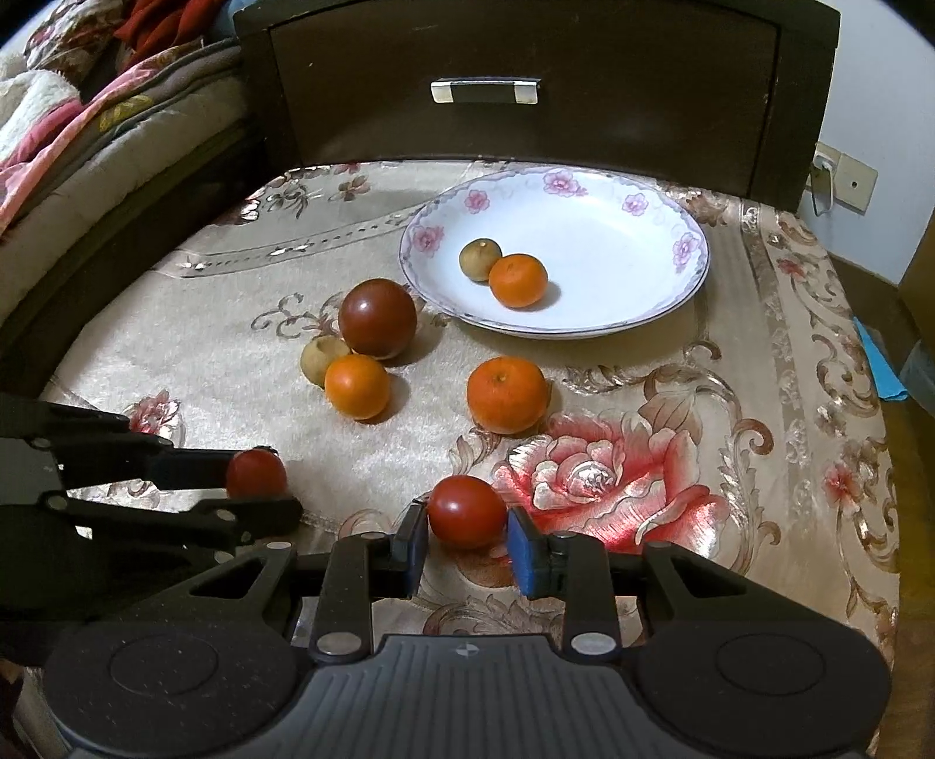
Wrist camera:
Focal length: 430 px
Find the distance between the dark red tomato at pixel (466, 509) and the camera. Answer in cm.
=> 13.2
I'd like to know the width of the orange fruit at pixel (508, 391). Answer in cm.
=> 3.4
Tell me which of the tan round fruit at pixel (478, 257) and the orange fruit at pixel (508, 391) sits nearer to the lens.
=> orange fruit
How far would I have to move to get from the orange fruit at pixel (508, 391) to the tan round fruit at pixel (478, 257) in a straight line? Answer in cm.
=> 9.5
